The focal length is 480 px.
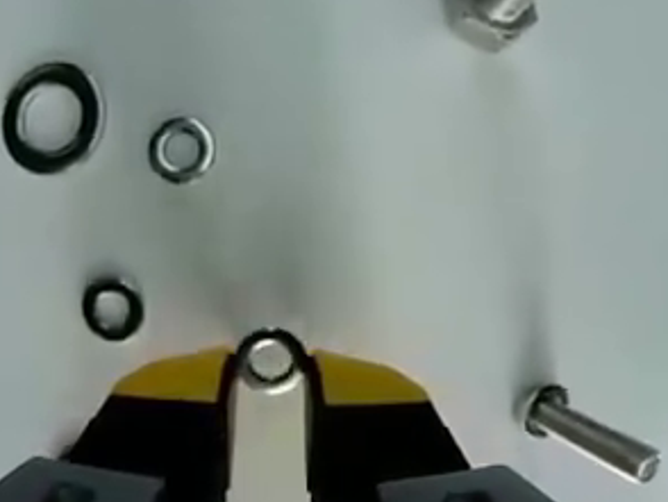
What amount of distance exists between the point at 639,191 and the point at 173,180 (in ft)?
0.54

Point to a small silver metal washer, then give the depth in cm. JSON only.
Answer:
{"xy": [276, 357], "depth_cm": 13.2}

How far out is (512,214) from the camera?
146 mm

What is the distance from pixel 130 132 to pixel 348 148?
0.06 meters

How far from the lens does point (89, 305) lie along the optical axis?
4.95 inches

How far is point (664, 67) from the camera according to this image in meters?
0.16

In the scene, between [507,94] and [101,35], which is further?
[507,94]

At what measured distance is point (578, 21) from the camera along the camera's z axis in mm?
151

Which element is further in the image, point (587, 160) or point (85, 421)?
point (587, 160)

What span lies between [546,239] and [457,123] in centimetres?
4.8

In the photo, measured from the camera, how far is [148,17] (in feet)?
0.41

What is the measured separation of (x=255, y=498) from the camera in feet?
0.45

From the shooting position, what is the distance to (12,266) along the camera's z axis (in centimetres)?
12.2

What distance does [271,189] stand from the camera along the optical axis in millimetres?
134

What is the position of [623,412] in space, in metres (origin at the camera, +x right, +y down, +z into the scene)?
(0.114, 0.068, 0.157)

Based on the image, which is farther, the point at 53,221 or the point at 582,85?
the point at 582,85

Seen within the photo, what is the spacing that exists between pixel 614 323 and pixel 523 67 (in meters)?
0.10

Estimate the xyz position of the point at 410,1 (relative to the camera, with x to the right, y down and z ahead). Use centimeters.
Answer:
(2.7, -7.8, 14.0)
